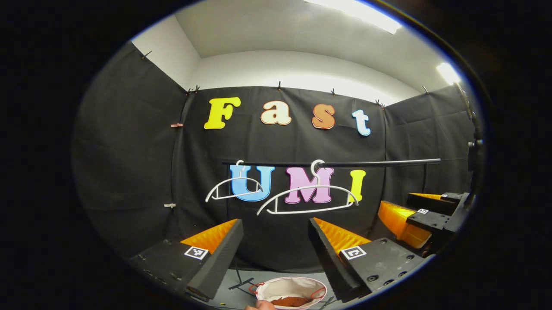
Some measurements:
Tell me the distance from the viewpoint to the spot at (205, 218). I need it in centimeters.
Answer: The camera is 91.5 centimeters from the spot at (205, 218).
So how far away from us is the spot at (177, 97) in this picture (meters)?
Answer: The spot at (177, 97) sits about 0.897 meters away.
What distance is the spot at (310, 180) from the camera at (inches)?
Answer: Somewhere near 38.1 inches.
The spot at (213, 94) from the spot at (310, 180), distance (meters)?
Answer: Approximately 1.178 meters.
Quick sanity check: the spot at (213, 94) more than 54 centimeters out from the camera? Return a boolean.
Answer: True
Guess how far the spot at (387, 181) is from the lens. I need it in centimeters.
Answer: 91.5 centimeters, roughly.
